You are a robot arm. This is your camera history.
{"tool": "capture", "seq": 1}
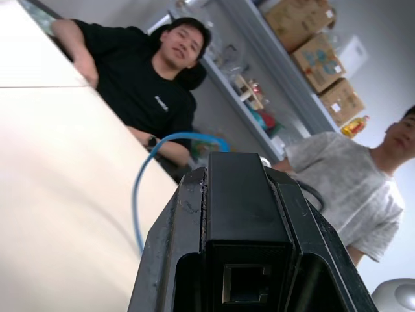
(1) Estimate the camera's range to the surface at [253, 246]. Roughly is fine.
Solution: 6 centimetres
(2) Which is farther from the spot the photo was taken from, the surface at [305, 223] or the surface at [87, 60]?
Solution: the surface at [87, 60]
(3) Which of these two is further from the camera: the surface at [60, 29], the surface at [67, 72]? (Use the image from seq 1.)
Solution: the surface at [60, 29]
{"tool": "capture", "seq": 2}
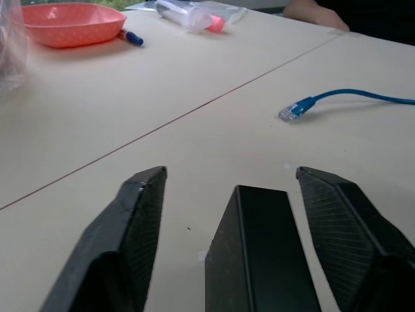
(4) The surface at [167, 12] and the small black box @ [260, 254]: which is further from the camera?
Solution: the surface at [167, 12]
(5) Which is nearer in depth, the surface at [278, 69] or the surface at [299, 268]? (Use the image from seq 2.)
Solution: the surface at [299, 268]
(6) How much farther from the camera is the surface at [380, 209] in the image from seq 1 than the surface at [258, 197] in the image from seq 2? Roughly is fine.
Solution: 95 centimetres
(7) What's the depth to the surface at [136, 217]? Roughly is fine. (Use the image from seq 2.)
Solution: 6 centimetres
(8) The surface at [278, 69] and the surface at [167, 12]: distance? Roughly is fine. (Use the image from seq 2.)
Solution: 29 centimetres
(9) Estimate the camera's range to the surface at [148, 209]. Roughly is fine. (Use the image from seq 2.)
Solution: 7 centimetres
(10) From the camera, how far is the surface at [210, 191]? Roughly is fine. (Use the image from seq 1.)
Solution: 7 centimetres
